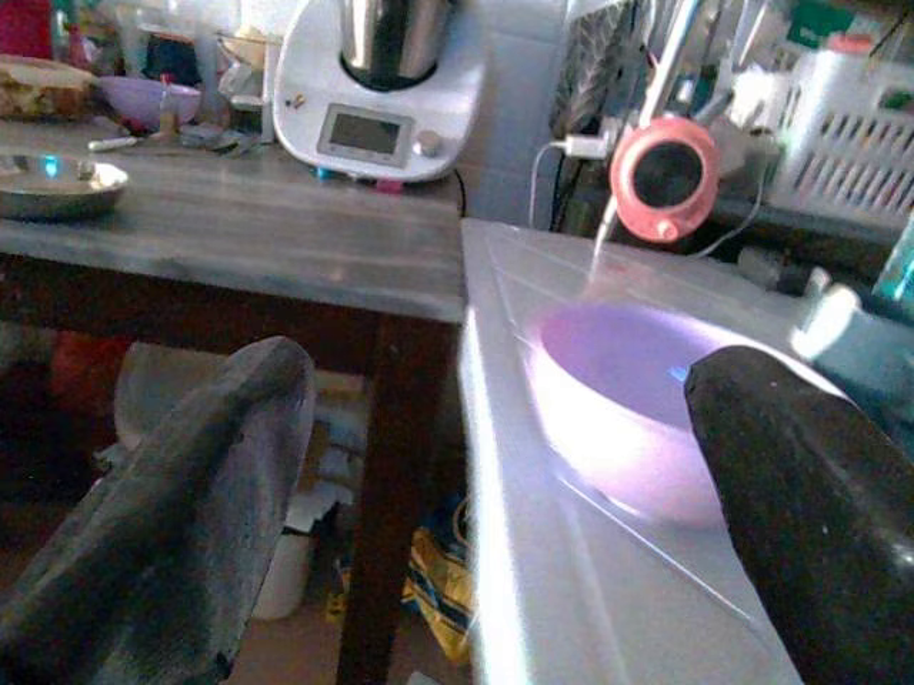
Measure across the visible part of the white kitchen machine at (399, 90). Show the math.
Actual size ≈ 27.4 cm
Endpoints: (276, 90), (481, 90)
Size in the image = 481 − 276 = 205 px
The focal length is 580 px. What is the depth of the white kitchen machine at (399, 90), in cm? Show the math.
Depth = focal length × actual size / size in the image = 580 × 27.4 / 205 = 77.5 cm
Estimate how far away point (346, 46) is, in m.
0.78
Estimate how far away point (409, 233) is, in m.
0.59
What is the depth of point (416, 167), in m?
0.75
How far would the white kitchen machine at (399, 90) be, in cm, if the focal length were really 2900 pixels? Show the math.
Depth = focal length × actual size / size in the image = 2900 × 27.4 / 205 = 387.6 cm
